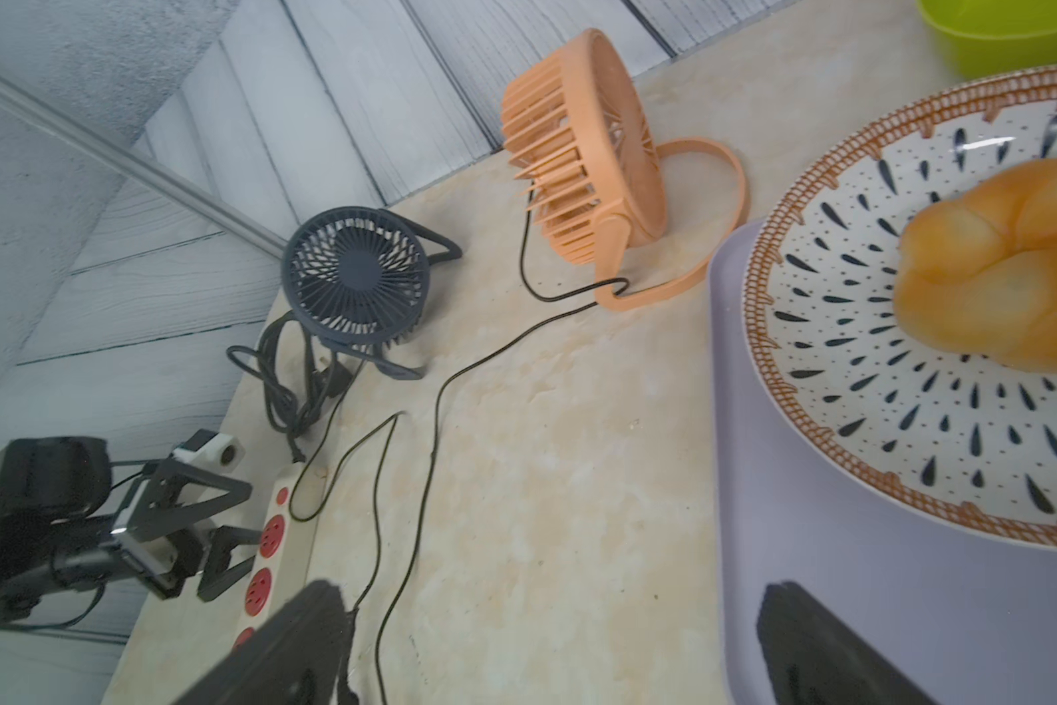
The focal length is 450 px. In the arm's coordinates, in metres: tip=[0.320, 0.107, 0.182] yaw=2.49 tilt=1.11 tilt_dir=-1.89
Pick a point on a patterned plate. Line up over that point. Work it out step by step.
Patterned plate: at (1041, 459)
Going straight down, the gripper lands at: (749, 610)
Error right in the image ≈ 0.122 m
Error up in the image ≈ 0.048 m
Image right, in the arm's axes = (cos(yaw), sin(yaw)) = (cos(2.49), sin(2.49)) = (-0.795, 0.606)
Image up, in the arm's axes = (-sin(yaw), cos(yaw)) = (-0.606, -0.795)
Move = error right × image right + error up × image up = 0.122 × (-0.795, 0.606) + 0.048 × (-0.606, -0.795) = (-0.126, 0.036) m
Target = tip + move = (0.320, 0.107) + (-0.126, 0.036) = (0.194, 0.143) m
Distance to move = √((-0.126)² + 0.036²) = 0.131 m
Already lined up (within 0.02 m)? 0.131 ≥ 0.02, so no
